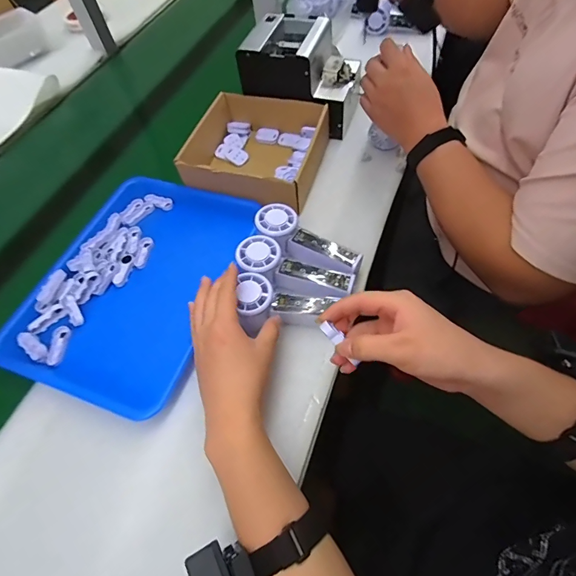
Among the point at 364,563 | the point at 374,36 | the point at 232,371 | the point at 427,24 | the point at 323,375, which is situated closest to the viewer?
the point at 232,371

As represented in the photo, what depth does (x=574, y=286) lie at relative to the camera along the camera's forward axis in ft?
1.261

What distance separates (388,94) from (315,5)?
524 mm

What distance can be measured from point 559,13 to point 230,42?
2.678 ft

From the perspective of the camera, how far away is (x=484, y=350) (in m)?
0.328

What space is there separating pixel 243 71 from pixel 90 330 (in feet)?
1.548

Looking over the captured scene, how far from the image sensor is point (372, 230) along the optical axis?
0.563m

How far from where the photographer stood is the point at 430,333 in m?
0.327

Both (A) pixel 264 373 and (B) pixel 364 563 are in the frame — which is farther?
(B) pixel 364 563

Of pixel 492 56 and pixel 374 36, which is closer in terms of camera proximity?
pixel 492 56

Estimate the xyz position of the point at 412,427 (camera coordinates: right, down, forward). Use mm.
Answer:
(190, 212, 575)

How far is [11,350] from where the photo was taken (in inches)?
18.86

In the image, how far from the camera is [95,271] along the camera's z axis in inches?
20.65

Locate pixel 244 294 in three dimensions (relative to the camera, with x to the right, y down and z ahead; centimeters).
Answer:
(-5.1, 0.7, 44.8)

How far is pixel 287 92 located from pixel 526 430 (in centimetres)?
58.1

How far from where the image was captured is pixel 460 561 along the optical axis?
0.491 meters

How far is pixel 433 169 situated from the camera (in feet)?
1.530

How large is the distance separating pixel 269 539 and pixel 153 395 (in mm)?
208

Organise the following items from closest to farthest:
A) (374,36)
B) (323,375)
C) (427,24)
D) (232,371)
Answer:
(232,371) < (323,375) < (427,24) < (374,36)

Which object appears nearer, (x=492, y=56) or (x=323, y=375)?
(x=323, y=375)

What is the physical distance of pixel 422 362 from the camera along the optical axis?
1.037 ft

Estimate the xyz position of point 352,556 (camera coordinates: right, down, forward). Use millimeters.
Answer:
(88, 365, 520)

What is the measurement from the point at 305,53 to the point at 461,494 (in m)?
0.686
